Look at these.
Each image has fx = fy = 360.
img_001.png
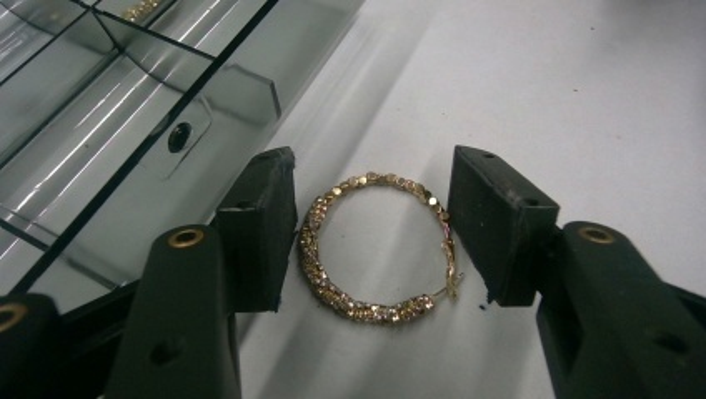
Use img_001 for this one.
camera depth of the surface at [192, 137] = 7.3cm.
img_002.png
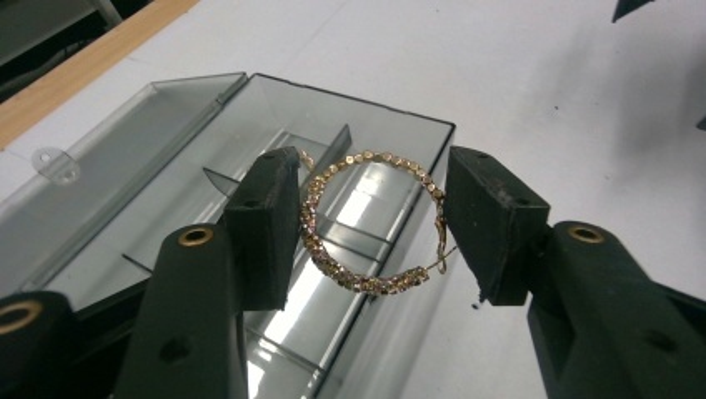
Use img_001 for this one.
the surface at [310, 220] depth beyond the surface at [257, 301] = 3.5cm.
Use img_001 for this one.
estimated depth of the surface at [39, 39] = 13.0cm.
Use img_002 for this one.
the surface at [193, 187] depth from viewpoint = 19.7cm.
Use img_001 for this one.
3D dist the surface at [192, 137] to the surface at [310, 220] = 4.1cm.
